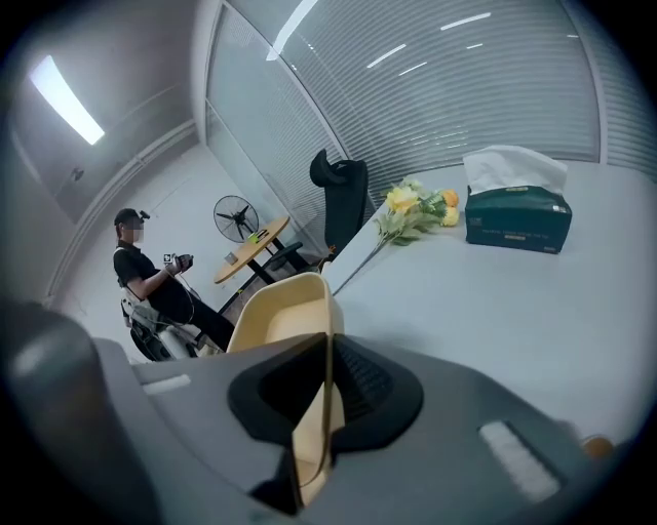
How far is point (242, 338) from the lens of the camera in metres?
0.146

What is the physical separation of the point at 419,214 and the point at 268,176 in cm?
162.2

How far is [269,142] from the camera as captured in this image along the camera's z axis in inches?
39.49

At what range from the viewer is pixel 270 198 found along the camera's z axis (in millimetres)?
1779

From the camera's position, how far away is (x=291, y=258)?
1.100m

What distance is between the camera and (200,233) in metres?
2.138

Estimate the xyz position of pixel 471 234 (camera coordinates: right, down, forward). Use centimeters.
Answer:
(22.2, -4.2, 19.3)

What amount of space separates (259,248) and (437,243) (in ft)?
3.733

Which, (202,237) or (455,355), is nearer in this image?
(455,355)

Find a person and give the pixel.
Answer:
(143, 276)

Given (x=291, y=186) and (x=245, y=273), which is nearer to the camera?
(x=291, y=186)

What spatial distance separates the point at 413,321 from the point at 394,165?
0.713 m

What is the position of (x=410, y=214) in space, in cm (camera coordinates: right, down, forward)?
(14.7, -8.5, 26.3)

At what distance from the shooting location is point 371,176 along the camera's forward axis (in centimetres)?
75.8

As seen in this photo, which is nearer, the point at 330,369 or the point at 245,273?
the point at 330,369

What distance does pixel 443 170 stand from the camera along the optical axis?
457mm

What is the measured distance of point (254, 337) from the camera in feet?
0.506

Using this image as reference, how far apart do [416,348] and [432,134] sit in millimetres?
697
